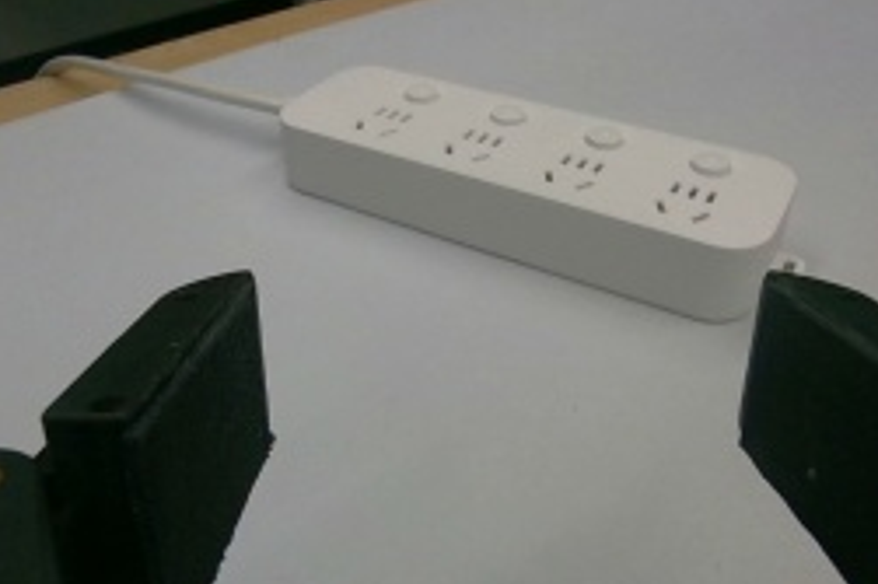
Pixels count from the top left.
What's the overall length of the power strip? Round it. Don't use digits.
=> twenty centimetres
